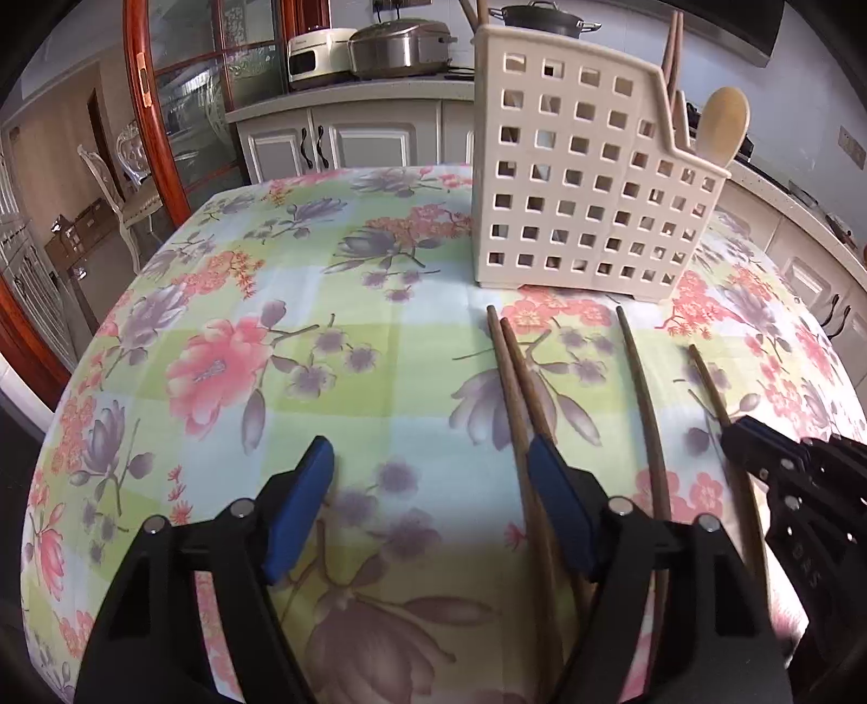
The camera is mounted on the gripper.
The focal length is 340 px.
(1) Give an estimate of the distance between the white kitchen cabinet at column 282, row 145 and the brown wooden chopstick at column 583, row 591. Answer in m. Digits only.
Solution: 1.125
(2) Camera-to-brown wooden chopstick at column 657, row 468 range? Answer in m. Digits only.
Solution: 0.120
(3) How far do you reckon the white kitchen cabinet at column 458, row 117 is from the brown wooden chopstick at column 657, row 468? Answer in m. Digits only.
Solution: 0.698
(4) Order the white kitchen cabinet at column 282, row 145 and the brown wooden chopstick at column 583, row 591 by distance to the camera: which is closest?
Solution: brown wooden chopstick
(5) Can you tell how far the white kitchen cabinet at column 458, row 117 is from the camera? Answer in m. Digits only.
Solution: 0.557
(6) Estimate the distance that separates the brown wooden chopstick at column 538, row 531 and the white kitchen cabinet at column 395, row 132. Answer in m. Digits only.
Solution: 0.798
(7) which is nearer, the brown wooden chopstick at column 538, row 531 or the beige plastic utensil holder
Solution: brown wooden chopstick
